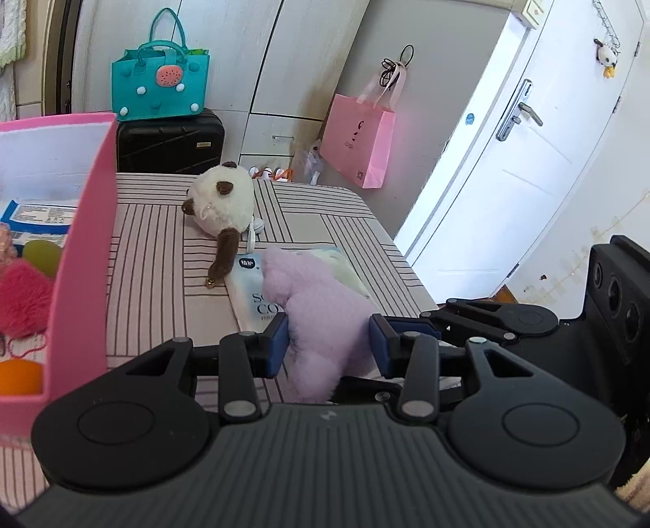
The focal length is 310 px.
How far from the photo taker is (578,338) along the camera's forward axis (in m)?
0.12

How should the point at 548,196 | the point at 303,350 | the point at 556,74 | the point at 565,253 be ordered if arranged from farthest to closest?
1. the point at 565,253
2. the point at 548,196
3. the point at 556,74
4. the point at 303,350

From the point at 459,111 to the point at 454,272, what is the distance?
0.71 meters

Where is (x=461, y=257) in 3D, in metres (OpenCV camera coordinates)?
(0.528, 0.026, 1.109)

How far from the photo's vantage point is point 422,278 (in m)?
1.12

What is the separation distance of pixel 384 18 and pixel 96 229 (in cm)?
115.5

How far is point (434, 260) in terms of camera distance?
1.06 m

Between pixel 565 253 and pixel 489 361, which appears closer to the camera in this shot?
pixel 489 361

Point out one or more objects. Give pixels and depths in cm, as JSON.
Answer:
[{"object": "pink box", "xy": [81, 252], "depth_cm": 13.4}, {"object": "teal felt bag", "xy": [161, 87], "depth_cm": 65.6}, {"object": "tissue pack", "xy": [250, 297], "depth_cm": 23.6}, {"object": "white door", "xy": [508, 163], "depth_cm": 81.5}, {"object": "black suitcase", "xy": [171, 140], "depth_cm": 74.6}, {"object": "purple plush toy", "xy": [325, 321], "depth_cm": 14.4}]

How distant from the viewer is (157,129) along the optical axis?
70.8 centimetres

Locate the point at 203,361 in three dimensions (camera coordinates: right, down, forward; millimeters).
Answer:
(-38, 34, 85)

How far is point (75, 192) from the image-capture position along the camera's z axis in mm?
243

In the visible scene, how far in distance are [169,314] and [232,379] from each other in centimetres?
18.1

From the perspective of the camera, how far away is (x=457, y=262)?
3.698 feet

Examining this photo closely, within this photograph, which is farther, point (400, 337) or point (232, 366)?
point (400, 337)

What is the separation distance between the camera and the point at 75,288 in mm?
117

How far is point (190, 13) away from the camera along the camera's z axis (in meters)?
0.65

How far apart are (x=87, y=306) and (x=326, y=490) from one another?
0.17m
